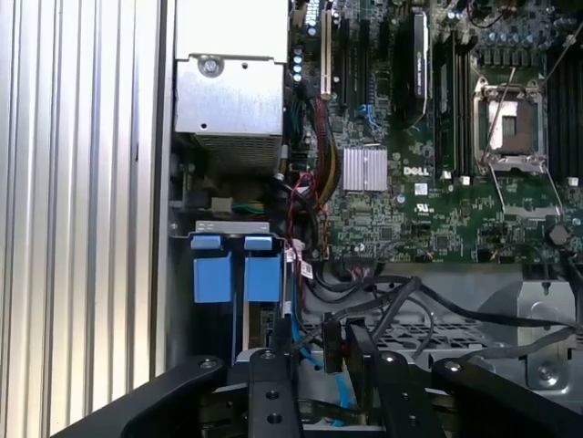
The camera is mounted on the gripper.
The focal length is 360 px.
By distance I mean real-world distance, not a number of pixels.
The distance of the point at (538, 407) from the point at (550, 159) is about 14.7 in.
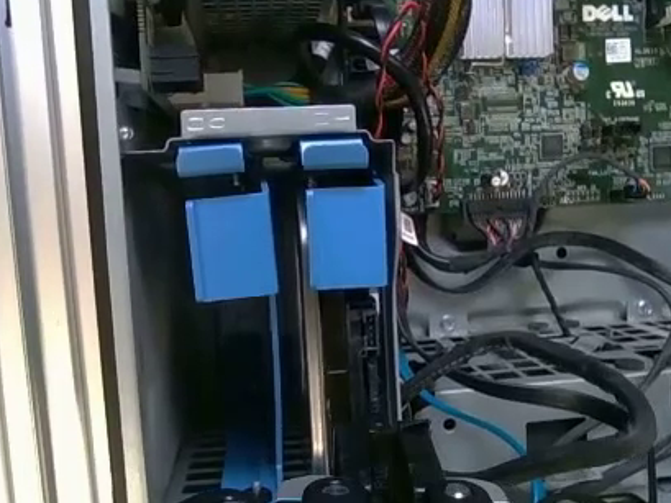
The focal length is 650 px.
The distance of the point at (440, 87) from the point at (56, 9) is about 7.2 in.
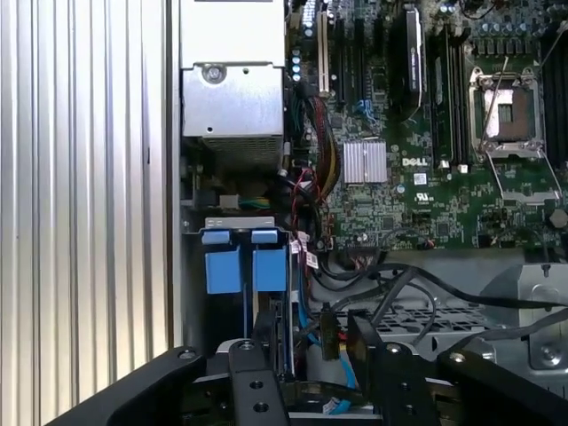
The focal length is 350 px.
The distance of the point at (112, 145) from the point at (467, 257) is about 15.9 in.
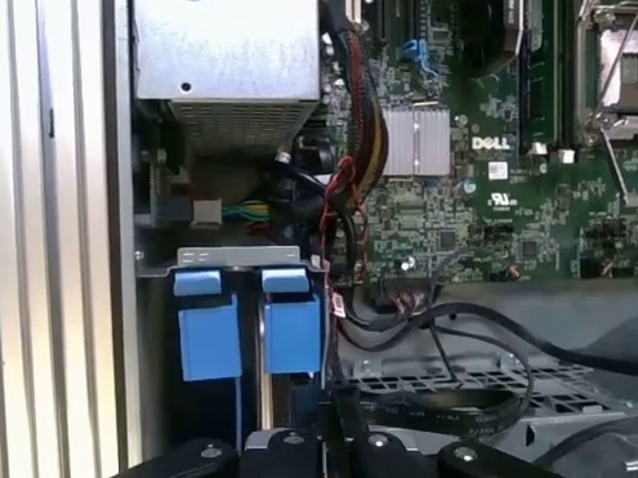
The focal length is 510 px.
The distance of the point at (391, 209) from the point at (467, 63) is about 3.9 in.
